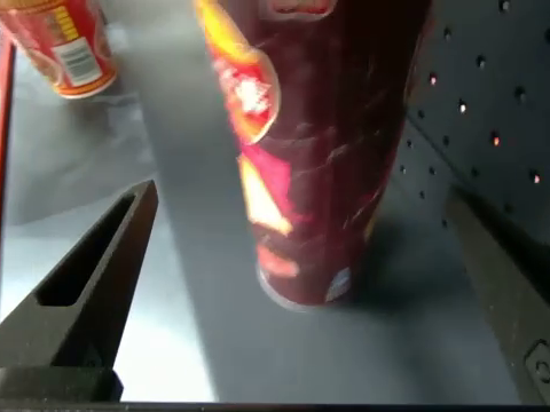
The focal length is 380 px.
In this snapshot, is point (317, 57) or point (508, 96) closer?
point (317, 57)

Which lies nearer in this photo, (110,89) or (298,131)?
(298,131)

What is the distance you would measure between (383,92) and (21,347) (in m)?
0.098

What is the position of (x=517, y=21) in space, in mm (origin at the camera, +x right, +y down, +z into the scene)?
(100, -77, 153)

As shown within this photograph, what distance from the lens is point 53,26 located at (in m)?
0.304

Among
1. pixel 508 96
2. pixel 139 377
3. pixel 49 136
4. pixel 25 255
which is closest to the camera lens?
pixel 508 96

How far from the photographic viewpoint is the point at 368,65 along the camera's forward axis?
0.089 meters

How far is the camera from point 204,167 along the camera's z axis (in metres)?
0.310

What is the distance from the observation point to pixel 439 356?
0.711 feet

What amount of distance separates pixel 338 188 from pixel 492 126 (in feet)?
0.356

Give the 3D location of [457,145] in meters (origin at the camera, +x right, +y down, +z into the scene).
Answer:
(0.105, -0.035, 0.215)

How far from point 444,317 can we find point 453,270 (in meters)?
0.033

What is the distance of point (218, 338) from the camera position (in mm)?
231

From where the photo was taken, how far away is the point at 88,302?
3.04 inches

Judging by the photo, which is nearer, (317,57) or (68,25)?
(317,57)

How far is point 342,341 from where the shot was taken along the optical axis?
225 millimetres

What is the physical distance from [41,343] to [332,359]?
7.18 inches

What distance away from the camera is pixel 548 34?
143 mm

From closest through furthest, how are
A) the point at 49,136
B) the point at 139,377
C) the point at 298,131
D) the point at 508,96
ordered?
the point at 298,131, the point at 508,96, the point at 139,377, the point at 49,136

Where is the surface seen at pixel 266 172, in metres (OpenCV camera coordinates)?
(-0.003, -0.011, 0.128)

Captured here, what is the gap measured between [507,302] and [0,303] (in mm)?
293

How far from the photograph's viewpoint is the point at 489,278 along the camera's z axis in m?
0.096

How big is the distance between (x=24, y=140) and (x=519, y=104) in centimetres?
37.8
